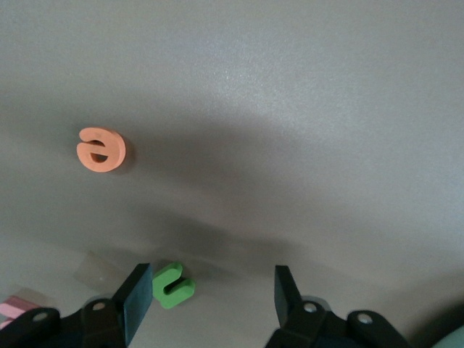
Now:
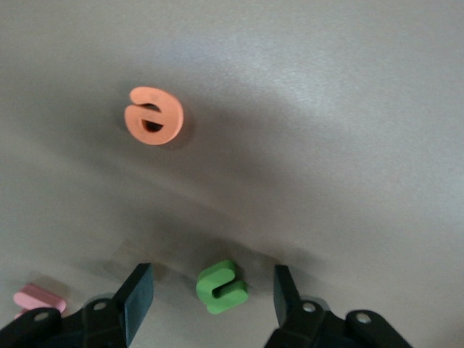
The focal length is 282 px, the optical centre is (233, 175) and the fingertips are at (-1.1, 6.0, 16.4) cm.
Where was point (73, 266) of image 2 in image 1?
[46, 278]
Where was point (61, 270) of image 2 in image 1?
[37, 282]
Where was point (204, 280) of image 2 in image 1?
[156, 280]
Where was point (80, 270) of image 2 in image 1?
[53, 281]
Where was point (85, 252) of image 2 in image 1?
[55, 265]
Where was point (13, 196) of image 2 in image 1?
out of view
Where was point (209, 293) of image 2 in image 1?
[161, 291]
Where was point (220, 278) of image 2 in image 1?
[169, 277]
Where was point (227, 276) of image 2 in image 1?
[175, 275]
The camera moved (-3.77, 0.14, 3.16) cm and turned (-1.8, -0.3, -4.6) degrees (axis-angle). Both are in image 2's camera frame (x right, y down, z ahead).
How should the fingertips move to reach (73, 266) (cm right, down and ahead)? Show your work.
Match in image 1: (46, 278)
Lens distortion: small
With the camera's turn undone = (46, 278) rotated by (1.8, 0.3, 4.6) degrees = (43, 253)
Parallax in x = 43 - 73 = -30 px
Pixels from centre = 43 - 233 = -190 px
Depth = (focal length · move right - pixels from centre · move ahead) / parallax = (282 · (-3.77) - (-190) · 3.16) / (-30) = (-1063.14 - (-600.4)) / (-30) = -462.74 / (-30) = 15.4 cm
Right of the camera = (x - centre x) · depth / focal length = (73 - 233) · 15.4 / 282 = -8.7 cm
Down from the camera = (y - centre y) · depth / focal length = (266 - 175) · 15.4 / 282 = 5.0 cm
From the fingertips = (right, down, depth) - fingertips = (-8.7, 5.0, 15.4) - (-1.1, 6.0, 16.4) = (-7.6, -1.0, -1.0) cm
Is that point where the fingertips would close? no
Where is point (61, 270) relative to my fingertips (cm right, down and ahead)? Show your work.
Match in image 1: (37, 282)
Lens distortion: small
With the camera's turn undone = (37, 282) rotated by (1.8, 0.3, 4.6) degrees = (34, 256)
Parallax in x = 34 - 61 = -27 px
Pixels from centre = 34 - 233 = -199 px
Depth = (focal length · move right - pixels from centre · move ahead) / parallax = (282 · (-3.77) - (-199) · 3.16) / (-27) = (-1063.14 - (-628.84)) / (-27) = -434.3 / (-27) = 16.1 cm
Right of the camera ≈ -10.0 cm
Down from the camera ≈ 5.5 cm
From the fingertips = (right, down, depth) - fingertips = (-10.0, 5.5, 16.1) - (-1.1, 6.0, 16.4) = (-8.9, -0.5, -0.3) cm
Is that point where the fingertips would close? no
